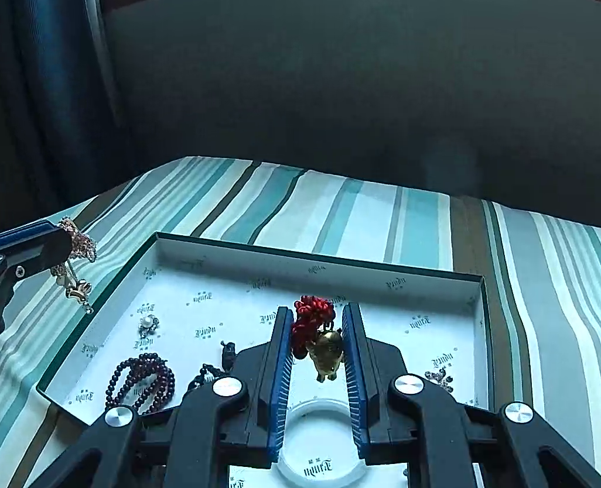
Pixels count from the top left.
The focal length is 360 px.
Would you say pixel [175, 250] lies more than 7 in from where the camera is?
yes

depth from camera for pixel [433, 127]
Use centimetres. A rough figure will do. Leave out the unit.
64

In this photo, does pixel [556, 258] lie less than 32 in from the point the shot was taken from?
yes

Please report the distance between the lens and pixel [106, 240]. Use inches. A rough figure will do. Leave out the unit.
18

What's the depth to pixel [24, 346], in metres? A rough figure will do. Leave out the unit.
0.29

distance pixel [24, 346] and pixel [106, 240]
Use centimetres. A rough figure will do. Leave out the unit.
20

